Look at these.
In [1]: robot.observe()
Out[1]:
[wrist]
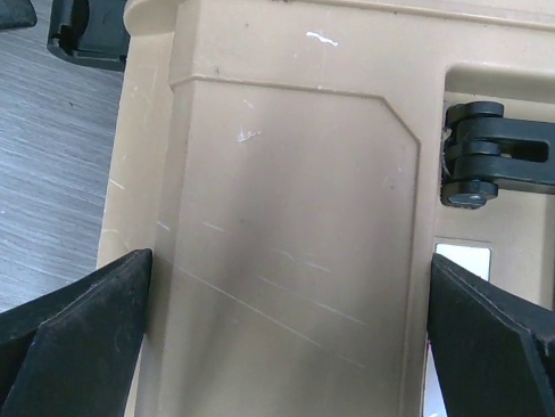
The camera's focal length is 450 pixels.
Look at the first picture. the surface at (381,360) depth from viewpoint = 134 mm.
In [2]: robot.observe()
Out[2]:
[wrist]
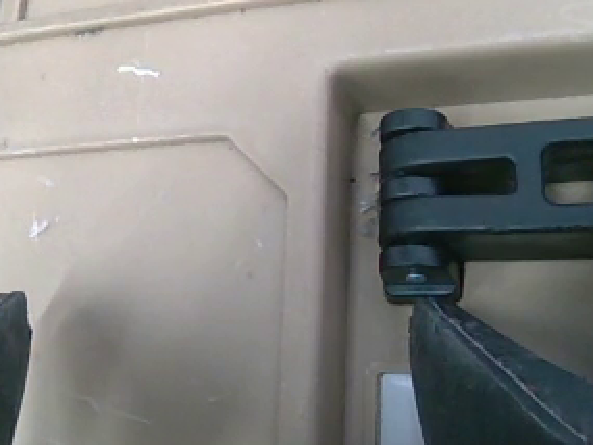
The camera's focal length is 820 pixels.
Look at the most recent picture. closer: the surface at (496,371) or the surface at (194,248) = The surface at (496,371).
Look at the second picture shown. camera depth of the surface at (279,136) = 152 mm.
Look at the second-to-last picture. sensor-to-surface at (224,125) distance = 144 mm.
